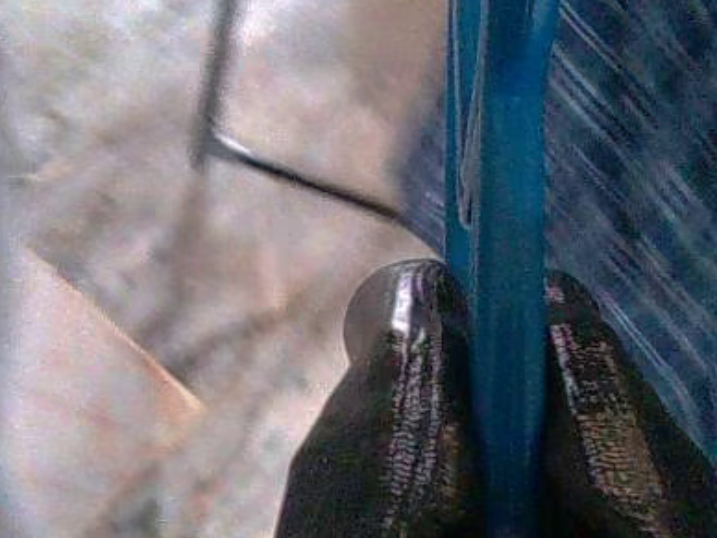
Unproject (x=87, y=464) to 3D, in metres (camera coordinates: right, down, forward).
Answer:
(-0.254, 0.184, 0.714)

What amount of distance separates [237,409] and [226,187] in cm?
25.3

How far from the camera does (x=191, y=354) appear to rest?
77.9 centimetres

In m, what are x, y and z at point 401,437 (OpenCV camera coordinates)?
(0.004, 0.014, 0.062)

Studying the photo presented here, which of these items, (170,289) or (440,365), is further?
(170,289)

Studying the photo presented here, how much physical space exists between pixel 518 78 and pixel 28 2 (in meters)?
0.975

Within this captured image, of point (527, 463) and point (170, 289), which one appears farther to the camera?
point (170, 289)

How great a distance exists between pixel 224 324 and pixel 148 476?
0.168 m

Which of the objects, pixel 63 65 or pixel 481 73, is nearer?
pixel 481 73

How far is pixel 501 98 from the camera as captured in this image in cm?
6.8

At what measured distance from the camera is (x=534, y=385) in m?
0.066

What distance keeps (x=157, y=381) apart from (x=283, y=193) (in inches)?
10.02

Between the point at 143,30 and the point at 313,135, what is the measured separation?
24.2cm

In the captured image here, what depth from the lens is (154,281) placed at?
0.800 m

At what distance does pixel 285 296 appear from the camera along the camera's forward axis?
0.823 metres

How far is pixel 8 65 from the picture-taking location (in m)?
0.863

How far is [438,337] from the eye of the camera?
2.85 inches

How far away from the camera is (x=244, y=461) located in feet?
2.456

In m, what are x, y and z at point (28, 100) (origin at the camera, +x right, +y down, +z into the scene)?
(-0.367, -0.187, 0.851)

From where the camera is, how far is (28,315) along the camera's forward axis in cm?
75.9
